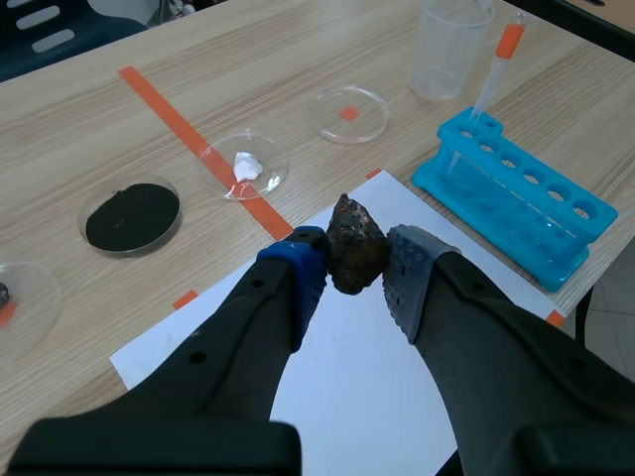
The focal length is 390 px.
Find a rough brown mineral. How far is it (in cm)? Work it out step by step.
Pixel: (358, 245)
Edge pixels: (328, 244), (388, 244)
Apparent size = 388 − 328 = 60 px
True size ≈ 2.2 cm
Distance = focal length × true size ÷ apparent size = 390 × 2.2 ÷ 60 = 14.3 cm
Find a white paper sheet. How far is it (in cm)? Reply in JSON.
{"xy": [358, 394], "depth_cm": 27.4}
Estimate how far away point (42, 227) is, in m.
0.334
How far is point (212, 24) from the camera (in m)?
0.523
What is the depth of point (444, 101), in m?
0.457
